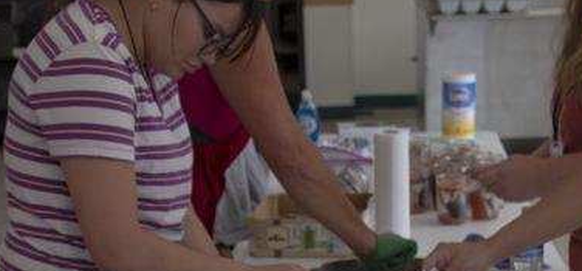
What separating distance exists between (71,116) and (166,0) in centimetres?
22

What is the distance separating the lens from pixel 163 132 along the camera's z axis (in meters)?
1.28

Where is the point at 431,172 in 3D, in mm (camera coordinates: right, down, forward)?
(357, 94, 2137)

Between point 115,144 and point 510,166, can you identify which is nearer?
point 115,144

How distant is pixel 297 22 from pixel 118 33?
5274 millimetres

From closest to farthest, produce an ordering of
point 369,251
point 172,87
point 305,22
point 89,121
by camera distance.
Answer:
point 89,121 < point 172,87 < point 369,251 < point 305,22

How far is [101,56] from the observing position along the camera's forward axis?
1.15 m

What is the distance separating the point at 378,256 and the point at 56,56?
0.72m

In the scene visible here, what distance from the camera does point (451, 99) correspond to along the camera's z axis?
2.69 m

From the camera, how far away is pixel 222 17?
4.11ft

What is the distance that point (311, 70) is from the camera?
21.5ft

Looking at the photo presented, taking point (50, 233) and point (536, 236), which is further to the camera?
point (536, 236)

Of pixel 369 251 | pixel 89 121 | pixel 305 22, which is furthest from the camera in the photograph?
pixel 305 22

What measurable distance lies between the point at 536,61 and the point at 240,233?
3250 millimetres

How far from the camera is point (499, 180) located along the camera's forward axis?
1.79 metres

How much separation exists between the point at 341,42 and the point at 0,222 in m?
2.99

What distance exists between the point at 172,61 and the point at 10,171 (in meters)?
0.29

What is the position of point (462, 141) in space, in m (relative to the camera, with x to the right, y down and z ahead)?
(0.51, 0.02, 2.50)

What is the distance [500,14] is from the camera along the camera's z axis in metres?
4.53

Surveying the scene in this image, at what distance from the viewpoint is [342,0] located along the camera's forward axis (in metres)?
6.40

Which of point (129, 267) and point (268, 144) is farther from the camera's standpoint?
point (268, 144)

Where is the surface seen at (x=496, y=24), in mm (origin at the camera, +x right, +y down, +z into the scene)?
(1170, -635, 4771)

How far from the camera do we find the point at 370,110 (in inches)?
267
